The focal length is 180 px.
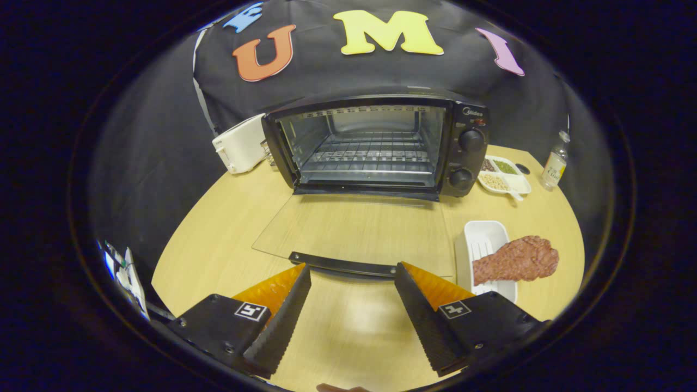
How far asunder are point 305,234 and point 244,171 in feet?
1.284

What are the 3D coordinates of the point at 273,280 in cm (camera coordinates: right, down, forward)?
(-5.9, 6.9, 10.6)

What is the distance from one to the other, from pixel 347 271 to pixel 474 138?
10.29 inches

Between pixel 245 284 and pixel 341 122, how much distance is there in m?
0.482

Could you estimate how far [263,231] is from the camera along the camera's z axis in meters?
0.306

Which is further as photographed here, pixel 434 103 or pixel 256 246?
pixel 256 246

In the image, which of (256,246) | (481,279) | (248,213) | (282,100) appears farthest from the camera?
(282,100)

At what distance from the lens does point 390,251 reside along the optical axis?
9.38 inches

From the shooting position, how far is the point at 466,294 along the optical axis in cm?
7.7

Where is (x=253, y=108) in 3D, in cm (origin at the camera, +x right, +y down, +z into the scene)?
(-42.9, -44.4, 56.0)

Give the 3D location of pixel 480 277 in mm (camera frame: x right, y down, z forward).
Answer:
(164, 116, 157)

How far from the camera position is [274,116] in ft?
0.773

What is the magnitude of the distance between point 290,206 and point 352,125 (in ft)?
0.964

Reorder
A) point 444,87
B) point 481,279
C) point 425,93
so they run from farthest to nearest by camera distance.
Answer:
point 444,87
point 425,93
point 481,279

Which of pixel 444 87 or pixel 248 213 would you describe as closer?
pixel 248 213

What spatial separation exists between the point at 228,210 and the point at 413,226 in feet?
1.460

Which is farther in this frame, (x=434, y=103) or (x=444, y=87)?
(x=444, y=87)

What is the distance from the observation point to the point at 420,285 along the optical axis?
0.101 meters

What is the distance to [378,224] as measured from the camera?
280 millimetres

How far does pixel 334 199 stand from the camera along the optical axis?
1.128 feet

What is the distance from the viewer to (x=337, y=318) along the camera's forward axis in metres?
0.171

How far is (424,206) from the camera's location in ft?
0.963

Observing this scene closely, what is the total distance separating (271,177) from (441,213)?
44.3 centimetres
